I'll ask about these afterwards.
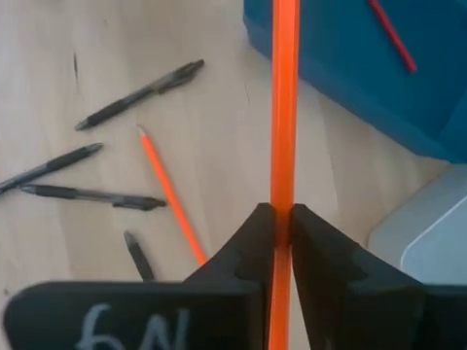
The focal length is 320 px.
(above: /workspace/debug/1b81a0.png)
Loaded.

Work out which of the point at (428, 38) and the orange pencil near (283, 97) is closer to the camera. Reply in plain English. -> The orange pencil near (283, 97), I think.
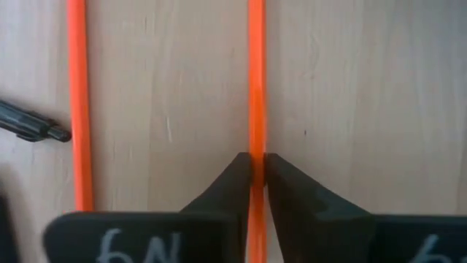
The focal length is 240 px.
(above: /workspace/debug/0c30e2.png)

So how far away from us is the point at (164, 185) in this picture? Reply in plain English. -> About 10.8 cm.
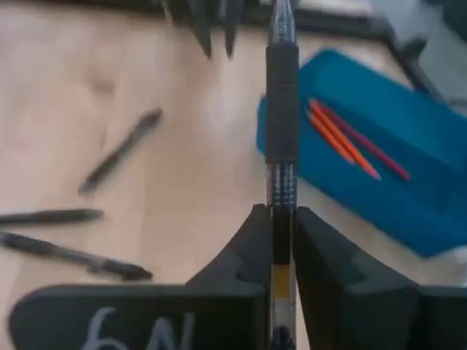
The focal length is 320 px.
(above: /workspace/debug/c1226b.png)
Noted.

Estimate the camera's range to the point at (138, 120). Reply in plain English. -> It's 38.2 cm away.
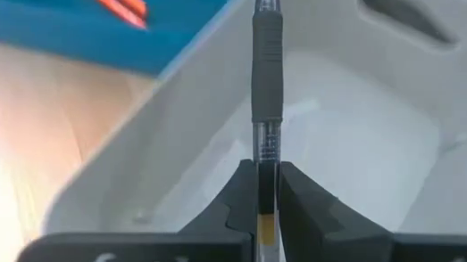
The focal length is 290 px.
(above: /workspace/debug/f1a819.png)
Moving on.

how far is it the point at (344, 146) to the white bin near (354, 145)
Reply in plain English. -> Close to 0.7 cm.
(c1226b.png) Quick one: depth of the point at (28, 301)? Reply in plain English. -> Approximately 3.6 cm.
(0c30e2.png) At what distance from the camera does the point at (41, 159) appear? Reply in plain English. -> Roughly 11.0 cm from the viewpoint.
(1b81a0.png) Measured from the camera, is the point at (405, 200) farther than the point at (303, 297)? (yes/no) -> yes
